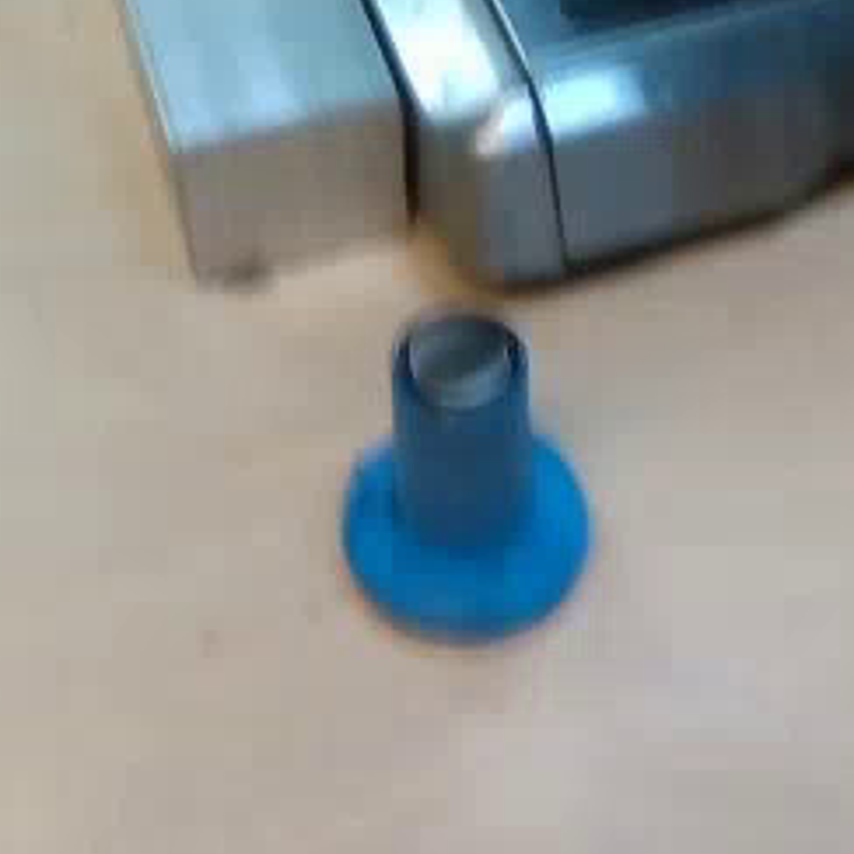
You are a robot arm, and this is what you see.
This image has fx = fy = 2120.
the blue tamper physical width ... 4.4 cm.
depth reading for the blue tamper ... 40.8 cm.
